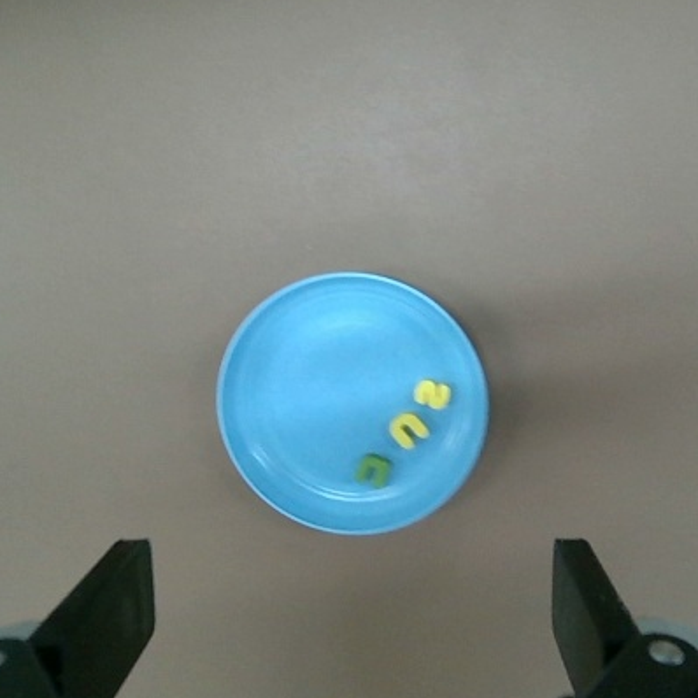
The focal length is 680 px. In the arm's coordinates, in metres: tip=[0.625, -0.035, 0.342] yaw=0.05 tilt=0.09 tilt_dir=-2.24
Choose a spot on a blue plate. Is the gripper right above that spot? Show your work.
Blue plate: pixel (328, 360)
Where the gripper would land: (410, 311)
Error right in the image ≈ -0.062 m
Error up in the image ≈ -0.038 m
Image right, in the arm's axes = (cos(yaw), sin(yaw)) = (cos(0.05), sin(0.05)) = (0.999, 0.050)
Image up, in the arm's axes = (-sin(yaw), cos(yaw)) = (-0.050, 0.999)
Move = error right × image right + error up × image up = -0.062 × (0.999, 0.050) + (-0.038) × (-0.050, 0.999) = (-0.060, -0.041) m
New position = tip + move = (0.625, -0.035) + (-0.060, -0.041) = (0.565, -0.076) m
Length of the move = √((-0.060)² + (-0.041)²) = 0.073 m
Lined up (within 0.02 m)? 0.073 ≥ 0.02, so no
